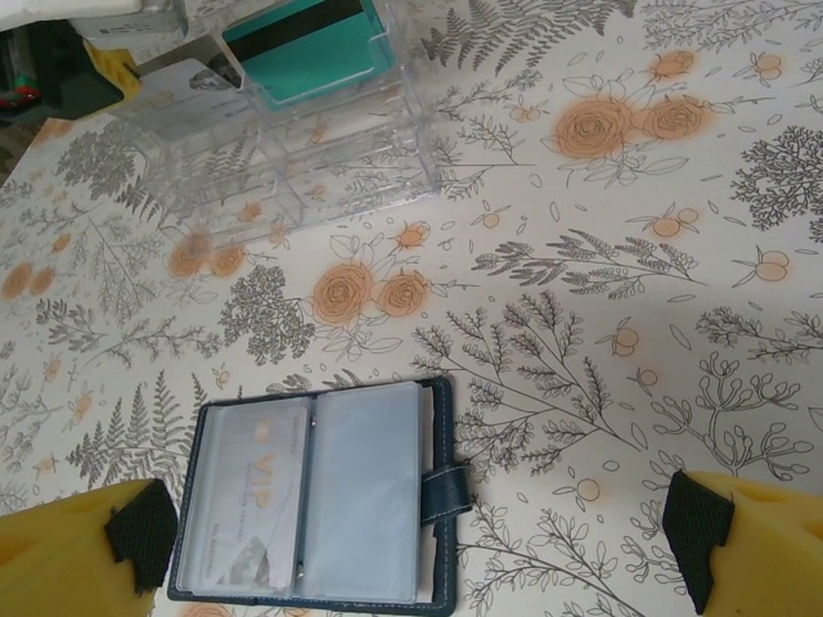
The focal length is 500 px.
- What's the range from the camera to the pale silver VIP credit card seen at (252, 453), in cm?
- 26.8 cm
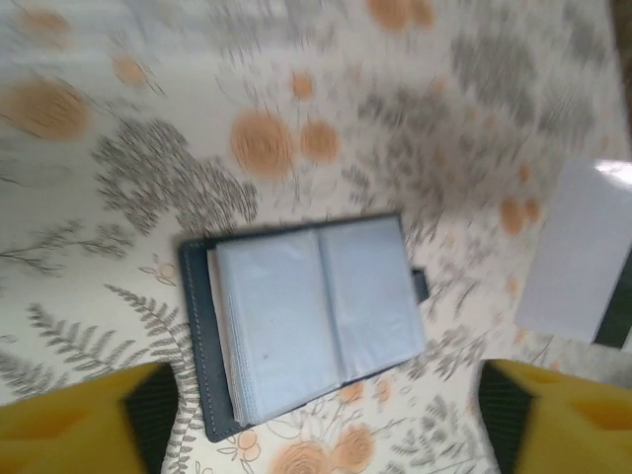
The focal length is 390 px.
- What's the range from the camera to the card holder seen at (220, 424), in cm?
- 19.5 cm
